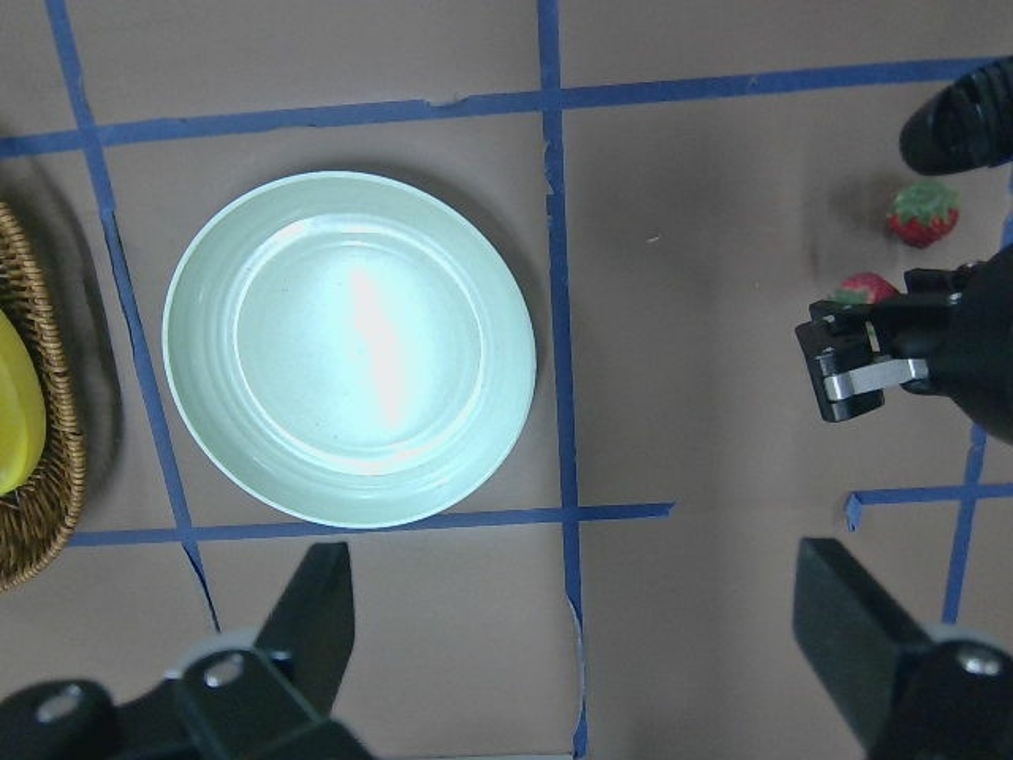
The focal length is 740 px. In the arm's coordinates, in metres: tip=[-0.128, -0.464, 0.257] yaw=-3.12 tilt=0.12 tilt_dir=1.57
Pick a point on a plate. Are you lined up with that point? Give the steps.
Plate: pixel (350, 341)
Where the gripper would land: (551, 298)
Error right in the image ≈ -0.110 m
Error up in the image ≈ -0.021 m
Image right, in the arm's axes = (cos(yaw), sin(yaw)) = (cos(-3.12), sin(-3.12)) = (-1.000, -0.022)
Image up, in the arm's axes = (-sin(yaw), cos(yaw)) = (0.022, -1.000)
Move = error right · image right + error up · image up = -0.110 · (-1.000, -0.022) + (-0.021) · (0.022, -1.000) = (0.110, 0.023) m
New position = tip + move = (-0.128, -0.464) + (0.110, 0.023) = (-0.018, -0.441) m
Length of the move = √(0.110² + 0.023²) = 0.112 m
Lined up (within 0.02 m)? 0.112 ≥ 0.02, so no
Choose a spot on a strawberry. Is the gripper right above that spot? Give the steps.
Strawberry: pixel (923, 217)
Where the gripper would land: (551, 298)
Error right in the image ≈ 0.180 m
Error up in the image ≈ 0.044 m
Image right, in the arm's axes = (cos(yaw), sin(yaw)) = (cos(-3.12), sin(-3.12)) = (-1.000, -0.022)
Image up, in the arm's axes = (-sin(yaw), cos(yaw)) = (0.022, -1.000)
Move = error right · image right + error up · image up = 0.180 · (-1.000, -0.022) + 0.044 · (0.022, -1.000) = (-0.179, -0.048) m
New position = tip + move = (-0.128, -0.464) + (-0.179, -0.048) = (-0.307, -0.512) m
Length of the move = √((-0.179)² + (-0.048)²) = 0.185 m
Lined up (within 0.02 m)? 0.185 ≥ 0.02, so no
